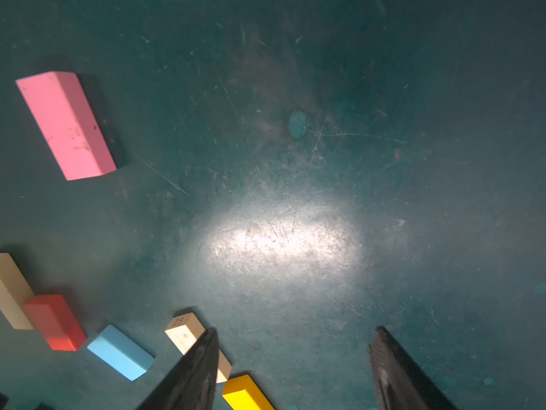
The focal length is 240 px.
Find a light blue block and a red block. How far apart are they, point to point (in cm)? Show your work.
Light blue block: at (113, 346), depth ~ 23.9 cm
Red block: at (47, 309), depth ~ 22.5 cm
Offset in the image plane ~ 6.6 cm
Depth offset = 23.9 - 22.5 = 1.4 cm
Total distance = sqrt(offset in the image plane**2 + depth offset**2) = sqrt(6.6**2 + 1.4**2) = 6.7 cm
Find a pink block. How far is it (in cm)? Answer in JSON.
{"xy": [52, 91], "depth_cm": 14.4}
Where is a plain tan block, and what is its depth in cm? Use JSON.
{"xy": [183, 330], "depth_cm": 21.6}
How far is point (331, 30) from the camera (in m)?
0.132
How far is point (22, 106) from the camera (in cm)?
16.8
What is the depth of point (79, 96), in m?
0.152
